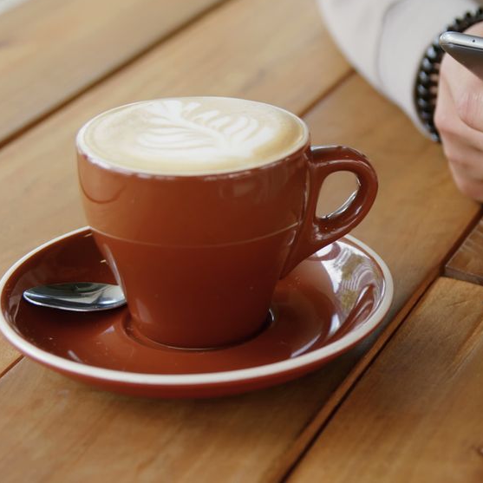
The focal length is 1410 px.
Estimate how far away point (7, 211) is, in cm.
66.3
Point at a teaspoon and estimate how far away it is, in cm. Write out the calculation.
Position in the image: (76, 296)
Endpoints: (22, 295), (126, 297)
Size in pixels = √((126 - 22)² + (297 - 295)²) = 104 px
Real size ≈ 4.2 cm
Depth = focal length · real size / size in pixels = 1410 · 4.2 / 104 = 56.9 cm
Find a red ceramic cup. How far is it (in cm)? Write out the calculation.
Position in the image: (215, 238)
Endpoints: (108, 263), (375, 192)
Size in pixels = √((375 - 108)² + (263 - 192)²) = 276 px
Real size ≈ 10.4 cm
Depth = focal length · real size / size in pixels = 1410 · 10.4 / 276 = 53.1 cm
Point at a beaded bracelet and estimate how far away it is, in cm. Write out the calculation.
Position in the image: (434, 64)
Endpoints: (418, 114), (481, 7)
Size in pixels = √((481 - 418)² + (114 - 7)²) = 124 px
Real size ≈ 6.8 cm
Depth = focal length · real size / size in pixels = 1410 · 6.8 / 124 = 77.3 cm
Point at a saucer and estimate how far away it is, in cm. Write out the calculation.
Position in the image: (164, 370)
Endpoints: (1, 329), (383, 317)
Size in pixels = √((383 - 1)² + (329 - 317)²) = 382 px
Real size ≈ 15.1 cm
Depth = focal length · real size / size in pixels = 1410 · 15.1 / 382 = 55.7 cm
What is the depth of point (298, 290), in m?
0.592
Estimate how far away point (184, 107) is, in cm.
53.9
